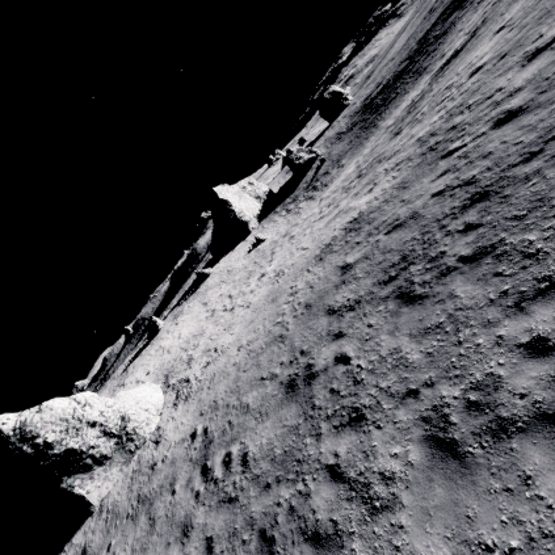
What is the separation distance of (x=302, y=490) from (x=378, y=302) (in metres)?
4.76

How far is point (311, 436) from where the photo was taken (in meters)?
8.92

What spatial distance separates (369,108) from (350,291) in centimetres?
4320

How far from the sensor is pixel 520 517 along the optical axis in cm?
439

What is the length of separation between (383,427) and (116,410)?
15.9 metres

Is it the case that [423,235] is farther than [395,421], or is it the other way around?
[423,235]

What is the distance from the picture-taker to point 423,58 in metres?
39.9

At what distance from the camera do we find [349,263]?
14.3 metres

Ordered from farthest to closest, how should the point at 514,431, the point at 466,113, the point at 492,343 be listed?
the point at 466,113, the point at 492,343, the point at 514,431

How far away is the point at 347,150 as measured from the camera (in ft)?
155

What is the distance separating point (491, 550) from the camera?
4419 millimetres

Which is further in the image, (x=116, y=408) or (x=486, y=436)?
(x=116, y=408)

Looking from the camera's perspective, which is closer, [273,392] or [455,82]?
[273,392]

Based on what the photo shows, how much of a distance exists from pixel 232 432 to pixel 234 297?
62.7 feet

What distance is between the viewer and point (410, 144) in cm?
1929

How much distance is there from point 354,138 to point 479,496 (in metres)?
46.5

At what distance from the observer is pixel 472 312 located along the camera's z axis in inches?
284

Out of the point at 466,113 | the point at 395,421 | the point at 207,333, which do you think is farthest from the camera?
the point at 207,333

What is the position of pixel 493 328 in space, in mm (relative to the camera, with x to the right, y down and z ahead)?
(3459, 818, 6537)

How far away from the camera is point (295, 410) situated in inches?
406

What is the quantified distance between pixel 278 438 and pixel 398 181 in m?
10.9

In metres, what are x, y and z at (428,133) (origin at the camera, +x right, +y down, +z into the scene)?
(6.31, -5.98, 17.52)

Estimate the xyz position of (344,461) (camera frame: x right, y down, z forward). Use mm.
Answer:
(1234, 3351, 7476)
